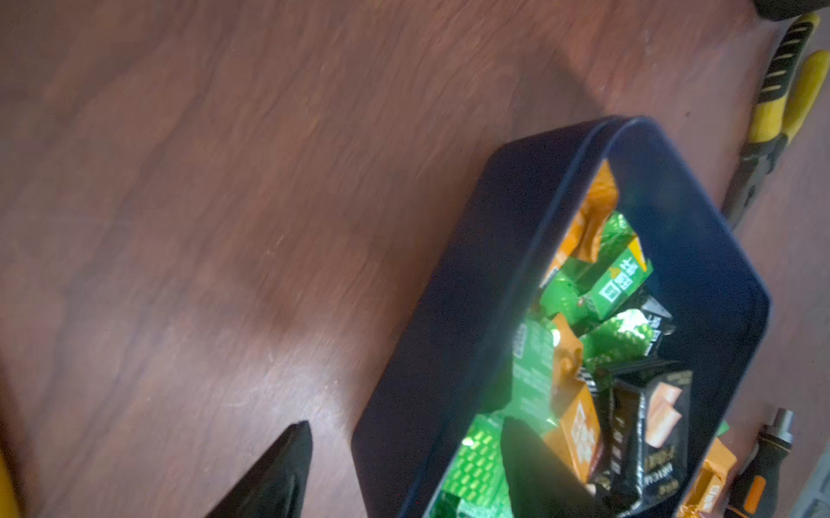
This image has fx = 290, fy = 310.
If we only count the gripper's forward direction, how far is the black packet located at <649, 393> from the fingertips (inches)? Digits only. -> 1.6
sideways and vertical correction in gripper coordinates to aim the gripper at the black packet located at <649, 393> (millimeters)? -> right 122 and down 33
